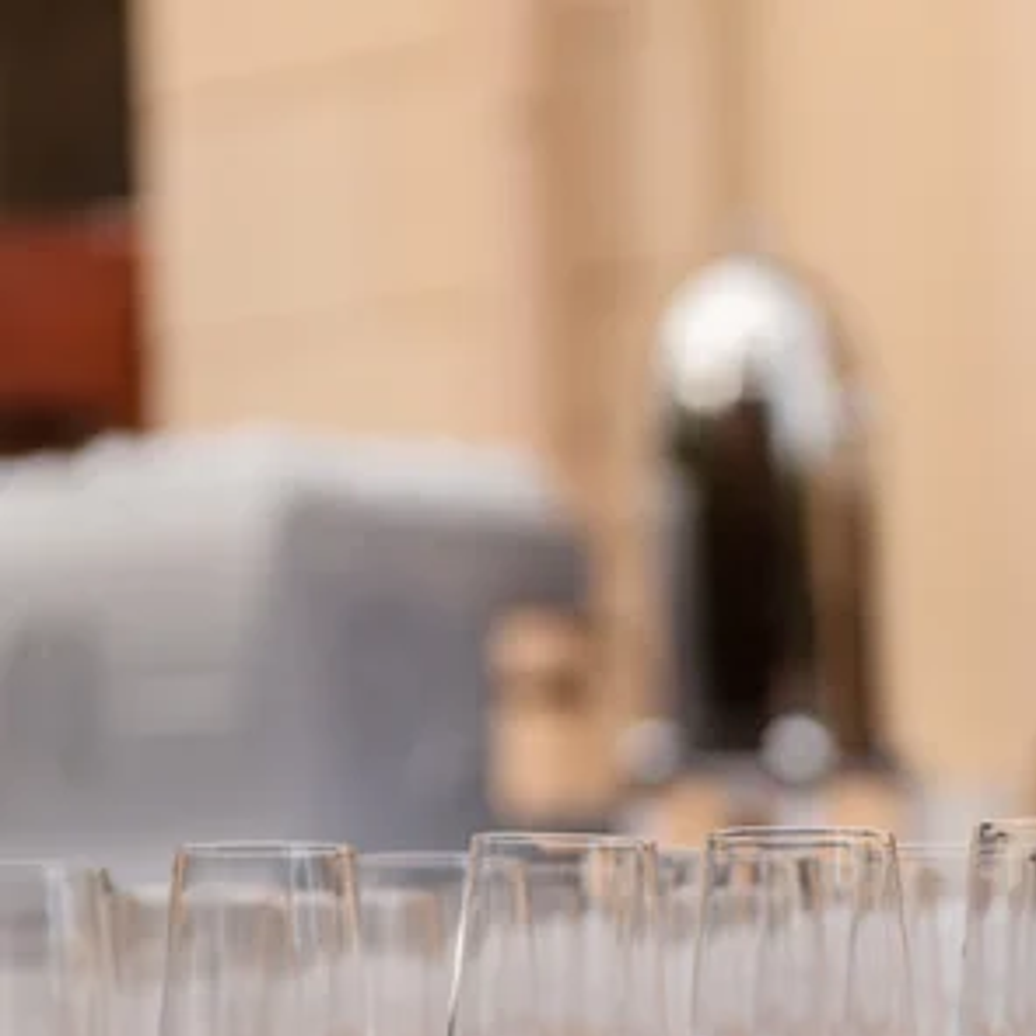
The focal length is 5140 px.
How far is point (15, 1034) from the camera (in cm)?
127.1
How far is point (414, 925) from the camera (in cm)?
131.5
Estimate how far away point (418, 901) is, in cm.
132.0
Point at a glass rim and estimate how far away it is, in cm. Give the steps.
Location: (796, 838)
Endpoints: (705, 841), (894, 834)
Span in the image = √((894 - 705)² + (841 - 834)²) = 189 px
Actual span ≈ 4.1 cm
Depth = focal length · actual span / span in the image = 5140 · 4.1 / 189 = 111.5 cm
